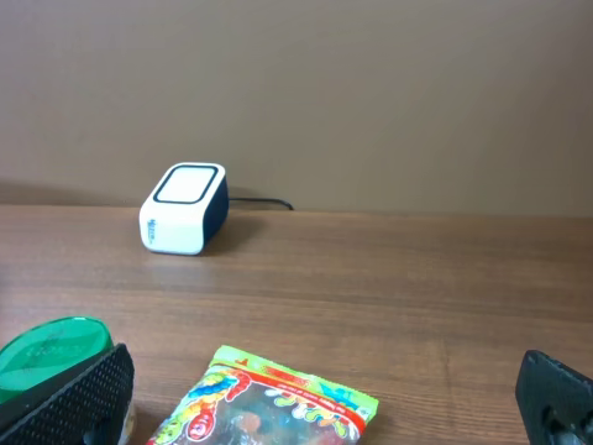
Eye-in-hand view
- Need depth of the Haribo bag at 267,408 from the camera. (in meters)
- Somewhere near 0.263 m.
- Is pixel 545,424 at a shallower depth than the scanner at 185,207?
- Yes
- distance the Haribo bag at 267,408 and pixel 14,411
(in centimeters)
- Best guess: 21.9 cm.
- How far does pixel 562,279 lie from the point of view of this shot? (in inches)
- Around 16.8 in.
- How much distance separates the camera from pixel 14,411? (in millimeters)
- Close to 67 mm.
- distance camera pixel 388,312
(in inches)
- Its depth is about 15.7 in.
